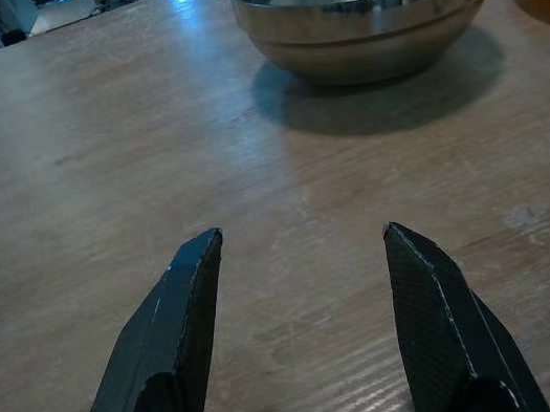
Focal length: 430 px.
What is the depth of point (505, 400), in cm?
6.4
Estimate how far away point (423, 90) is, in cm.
25.5
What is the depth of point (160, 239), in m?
0.21
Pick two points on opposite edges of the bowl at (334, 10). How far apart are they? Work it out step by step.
Physical size ≈ 13.6 cm
Edge pixels: (234, 10), (478, 10)
Size in the image = 478 - 234 = 244 px
